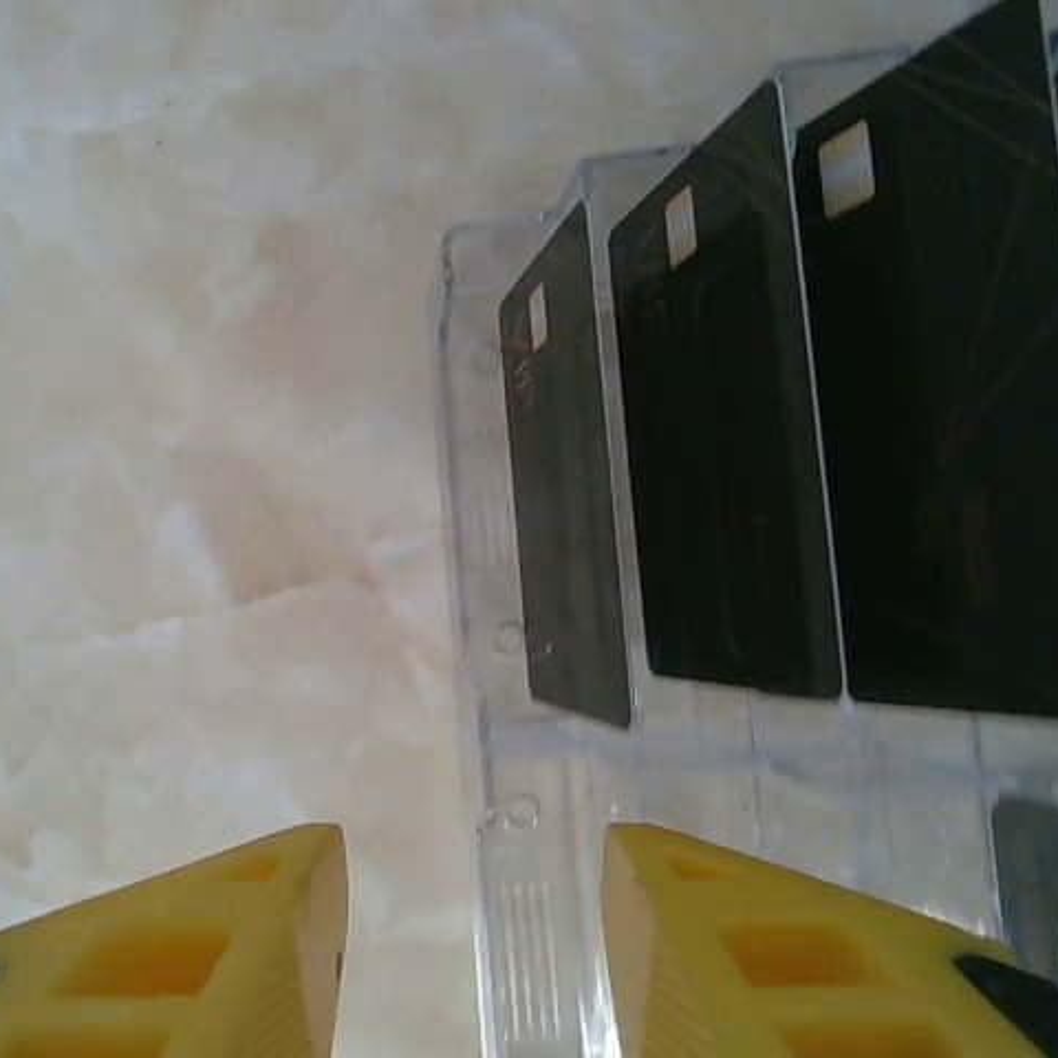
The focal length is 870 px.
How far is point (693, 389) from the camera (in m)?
0.141
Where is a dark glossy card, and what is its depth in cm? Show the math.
Pixel: (706, 265)
Edges: (694, 154), (746, 685)
Span in the image = sqrt((746 - 694)^2 + (685 - 154)^2) = 534 px
True span: about 8.5 cm
Depth = focal length * true span / span in the image = 870 * 8.5 / 534 = 13.8 cm
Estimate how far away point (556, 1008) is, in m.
0.183
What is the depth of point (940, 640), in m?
0.111
